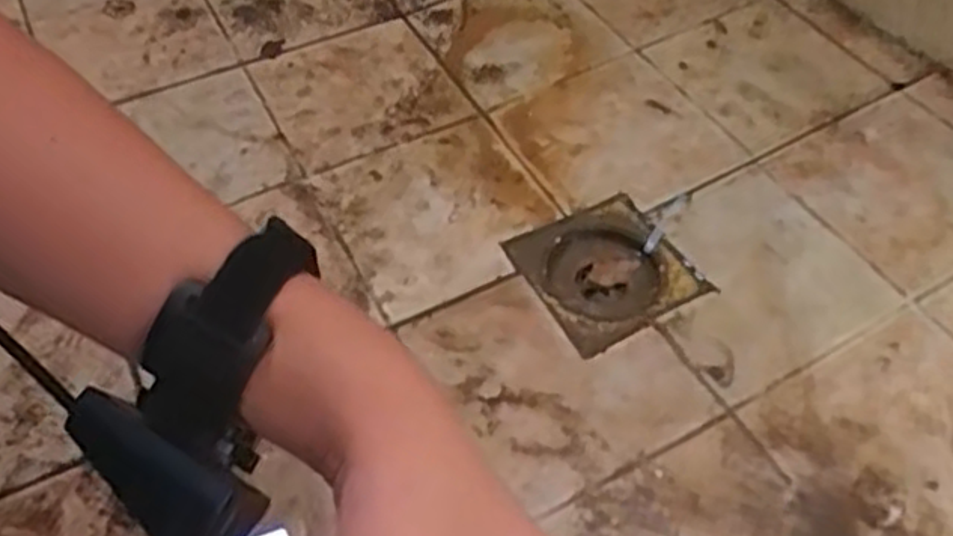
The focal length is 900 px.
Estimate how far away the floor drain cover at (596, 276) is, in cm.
61.0
